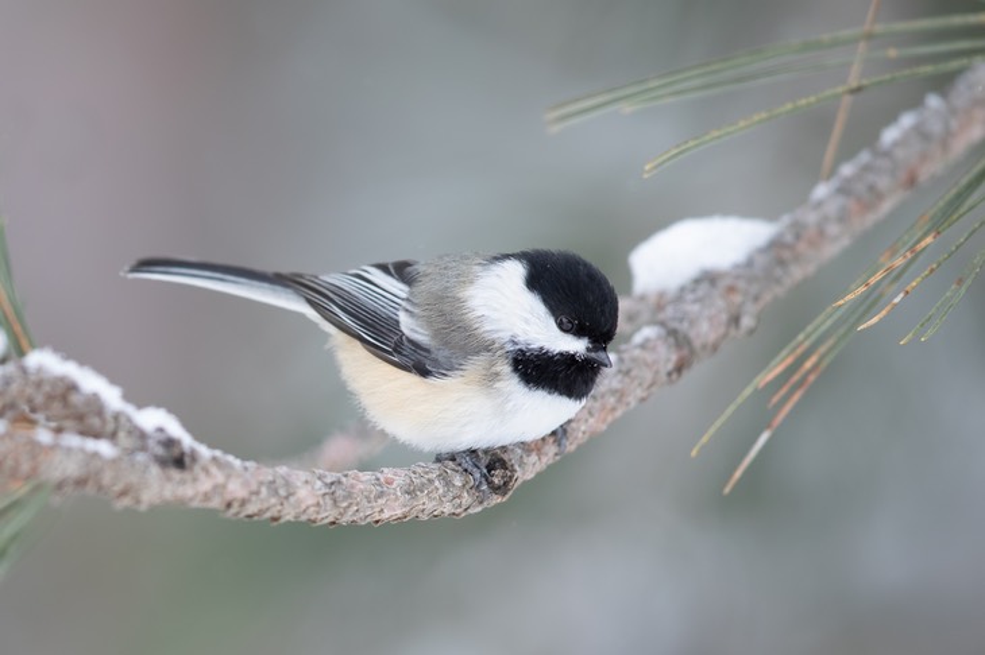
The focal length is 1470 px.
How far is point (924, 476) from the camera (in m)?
0.356
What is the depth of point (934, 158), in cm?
34.0
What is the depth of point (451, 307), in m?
0.359
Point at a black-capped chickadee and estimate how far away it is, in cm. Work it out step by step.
Pixel: (447, 338)
Endpoints: (127, 274), (609, 363)
Apparent size = √((609 - 127)² + (363 - 274)²) = 490 px
True size ≈ 11.5 cm
Depth = focal length × true size / apparent size = 1470 × 11.5 / 490 = 34.5 cm
